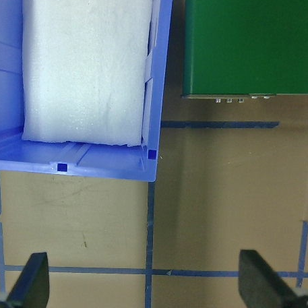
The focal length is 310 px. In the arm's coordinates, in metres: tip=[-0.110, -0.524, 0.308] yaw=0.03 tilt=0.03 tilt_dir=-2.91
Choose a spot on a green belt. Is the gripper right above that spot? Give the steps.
Green belt: at (257, 39)
Going straight down, the gripper lands at: (134, 181)
Offset right in the image ~ 0.150 m
Offset up in the image ~ 0.157 m
Image right, in the arm's axes = (cos(yaw), sin(yaw)) = (cos(0.03), sin(0.03)) = (1.000, 0.030)
Image up, in the arm's axes = (-sin(yaw), cos(yaw)) = (-0.030, 1.000)
Move = offset right * image right + offset up * image up = 0.150 * (1.000, 0.030) + 0.157 * (-0.030, 1.000) = (0.145, 0.162) m
Goal = tip + move = (-0.110, -0.524) + (0.145, 0.162) = (0.035, -0.362) m
Distance to move = sqrt(0.145**2 + 0.162**2) = 0.217 m
Lined up (within 0.02 m)? 0.217 >= 0.02, so no
